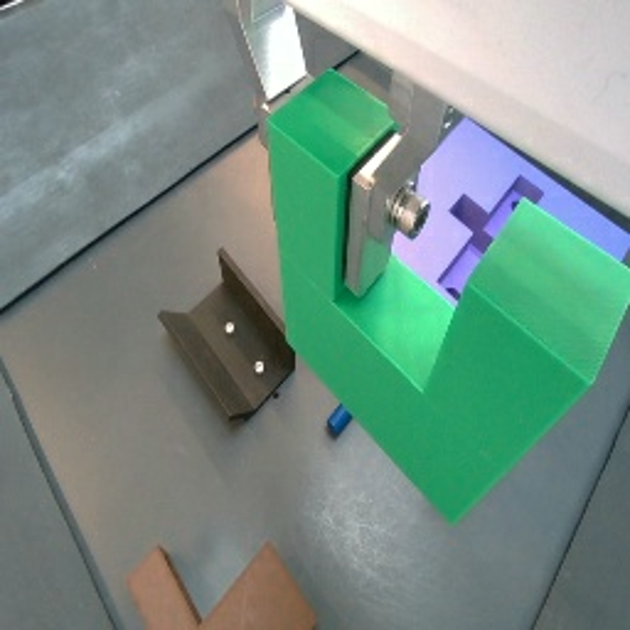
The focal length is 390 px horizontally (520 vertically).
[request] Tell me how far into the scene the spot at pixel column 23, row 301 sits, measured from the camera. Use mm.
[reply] Estimated at 447 millimetres.
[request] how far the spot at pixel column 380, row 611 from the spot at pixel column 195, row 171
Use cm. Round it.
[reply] It comes to 46 centimetres.
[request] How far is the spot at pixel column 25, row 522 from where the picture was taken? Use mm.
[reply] I'd say 328 millimetres.
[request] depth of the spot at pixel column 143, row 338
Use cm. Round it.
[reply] I'd say 43 centimetres.
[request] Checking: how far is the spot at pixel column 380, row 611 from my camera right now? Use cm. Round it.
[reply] 33 centimetres from the camera.
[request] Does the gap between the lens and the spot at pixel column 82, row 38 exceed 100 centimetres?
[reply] Nope
